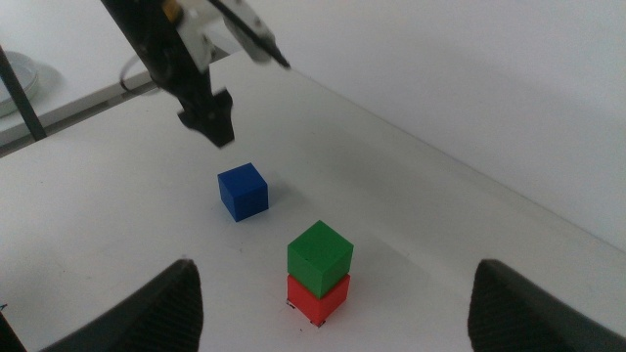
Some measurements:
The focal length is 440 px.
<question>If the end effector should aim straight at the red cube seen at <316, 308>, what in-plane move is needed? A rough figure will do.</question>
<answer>0 centimetres to the left, 23 centimetres down</answer>
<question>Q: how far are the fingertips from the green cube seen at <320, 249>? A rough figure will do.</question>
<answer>34 centimetres</answer>
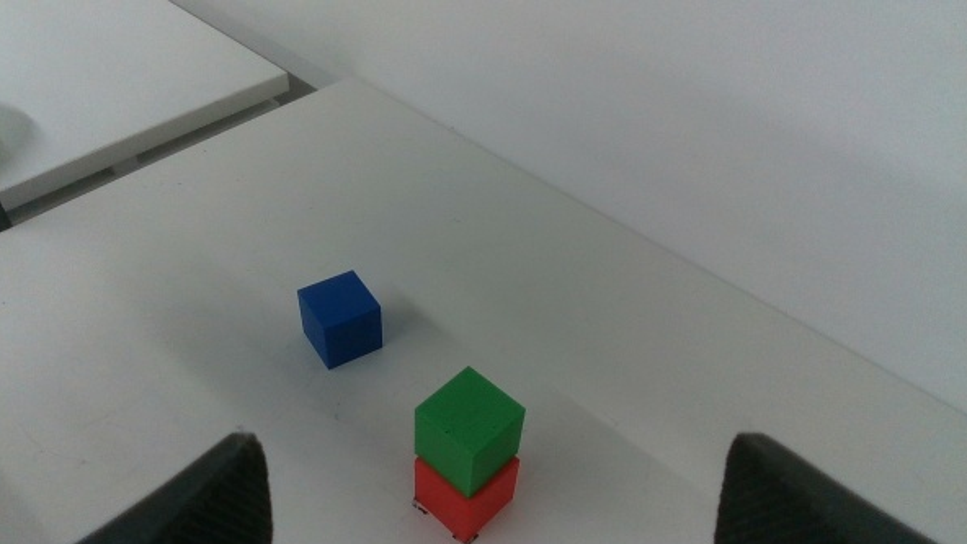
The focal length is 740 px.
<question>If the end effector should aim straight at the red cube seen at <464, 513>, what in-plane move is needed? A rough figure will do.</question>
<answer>0 centimetres to the left, 23 centimetres down</answer>
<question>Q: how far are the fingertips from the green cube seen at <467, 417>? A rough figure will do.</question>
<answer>34 centimetres</answer>
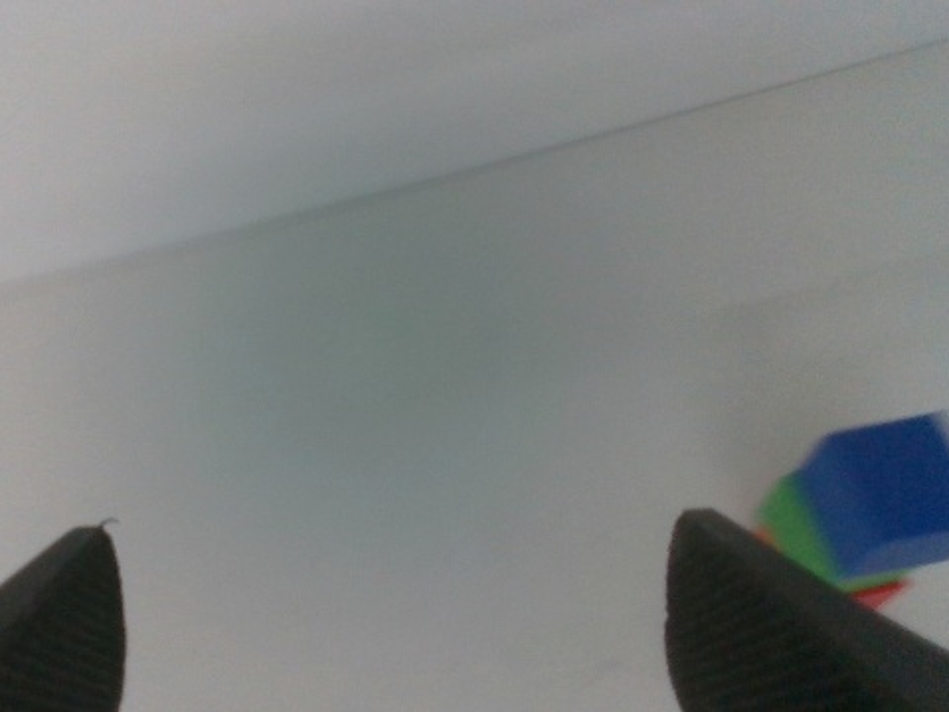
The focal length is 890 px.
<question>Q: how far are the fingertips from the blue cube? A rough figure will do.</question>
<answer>33 centimetres</answer>
